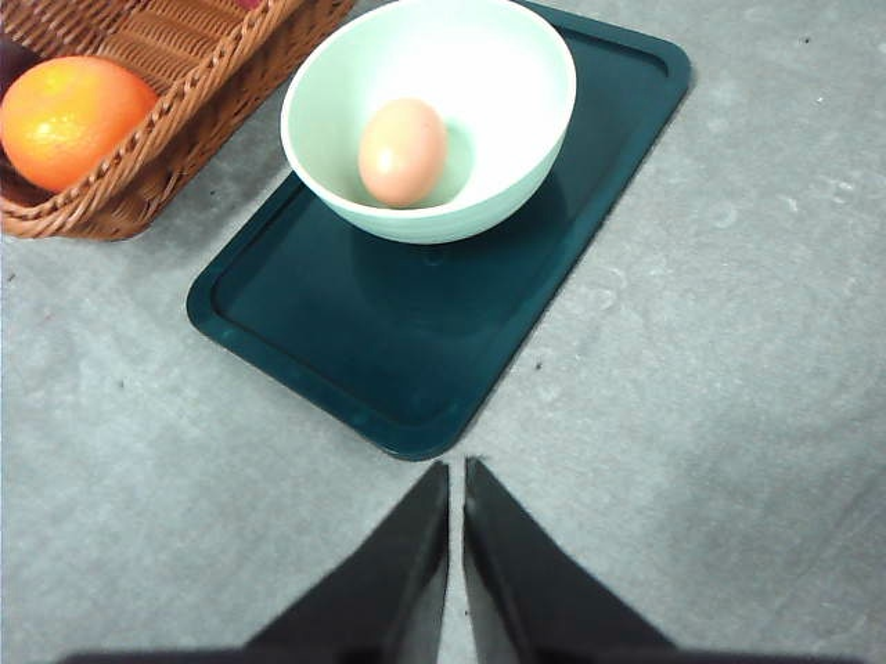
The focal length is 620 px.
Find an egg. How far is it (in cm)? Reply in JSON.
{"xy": [404, 137], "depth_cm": 29.2}
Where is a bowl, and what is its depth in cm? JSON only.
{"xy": [485, 61], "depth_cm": 31.7}
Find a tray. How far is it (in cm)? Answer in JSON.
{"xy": [395, 335], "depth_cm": 29.5}
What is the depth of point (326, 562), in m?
0.26
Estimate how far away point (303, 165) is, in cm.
27.6
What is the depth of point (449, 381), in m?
0.28
